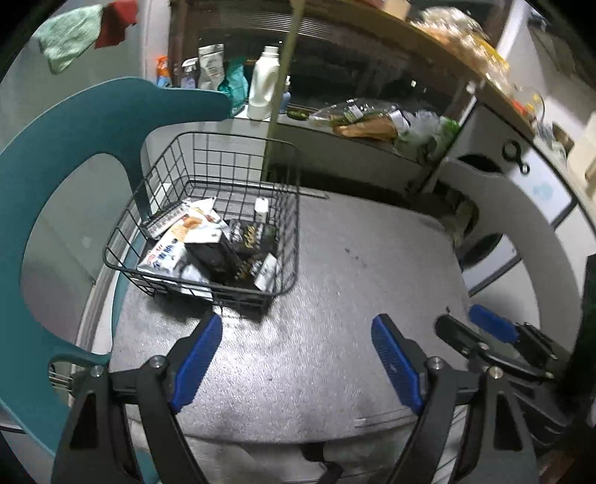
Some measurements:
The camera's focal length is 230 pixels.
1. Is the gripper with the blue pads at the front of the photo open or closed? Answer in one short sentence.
The gripper is open.
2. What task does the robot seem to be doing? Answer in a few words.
Possibly handling items on a table
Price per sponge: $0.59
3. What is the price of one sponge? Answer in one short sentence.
One sponge costs $0.59.
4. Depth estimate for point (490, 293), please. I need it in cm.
52.3
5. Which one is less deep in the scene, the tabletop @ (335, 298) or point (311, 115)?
tabletop @ (335, 298)
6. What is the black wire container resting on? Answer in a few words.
On the grey table
